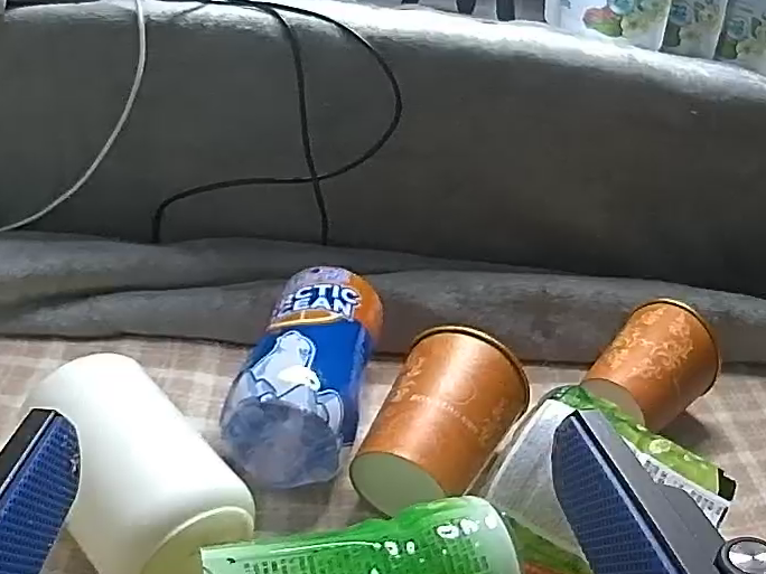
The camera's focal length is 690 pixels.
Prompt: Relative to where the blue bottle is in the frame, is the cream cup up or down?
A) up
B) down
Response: B)

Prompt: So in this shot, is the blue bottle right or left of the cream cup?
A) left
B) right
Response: B)

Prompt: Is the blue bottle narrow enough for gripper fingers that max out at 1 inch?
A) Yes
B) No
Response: B)

